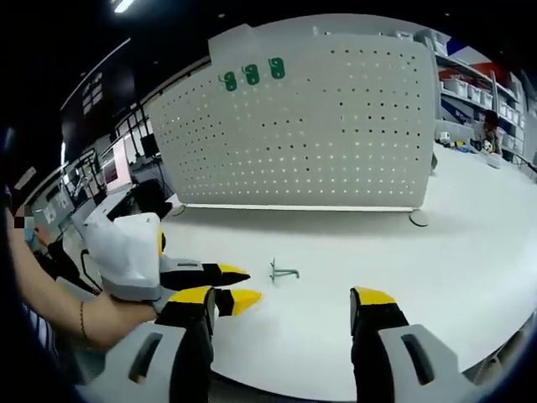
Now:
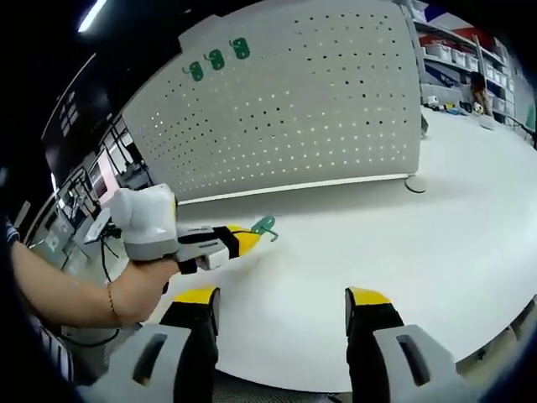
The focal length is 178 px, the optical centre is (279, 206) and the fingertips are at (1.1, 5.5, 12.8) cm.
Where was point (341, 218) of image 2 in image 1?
[345, 243]
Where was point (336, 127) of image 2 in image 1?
[352, 157]
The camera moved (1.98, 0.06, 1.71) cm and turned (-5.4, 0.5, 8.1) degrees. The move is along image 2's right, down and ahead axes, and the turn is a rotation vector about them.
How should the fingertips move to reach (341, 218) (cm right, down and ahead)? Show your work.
In image 1: (345, 243)
Lens distortion: small
Corrected for the turn = (345, 243) rotated by (5.4, -0.5, -8.1) degrees = (346, 216)
Disparity in x = 346 - 341 = 5 px, too small to triangulate
Depth by eye ≈ 29.2 cm
Right of the camera ≈ 10.6 cm
Down from the camera ≈ 2.1 cm
From the fingertips = (right, down, depth) - fingertips = (10.6, 2.1, 29.2) - (1.1, 5.5, 12.8) = (9.5, -3.4, 16.4) cm
If I closed now, would that point be between the fingertips? no
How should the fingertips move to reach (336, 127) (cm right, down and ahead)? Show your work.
In image 1: (352, 157)
Lens distortion: too large to triangulate
Depth by eye ≈ 28.5 cm
Right of the camera ≈ 10.4 cm
Down from the camera ≈ -14.2 cm
From the fingertips = (right, down, depth) - fingertips = (10.4, -14.2, 28.5) - (1.1, 5.5, 12.8) = (9.3, -19.7, 15.7) cm
If I closed now, would that point be between the fingertips? no
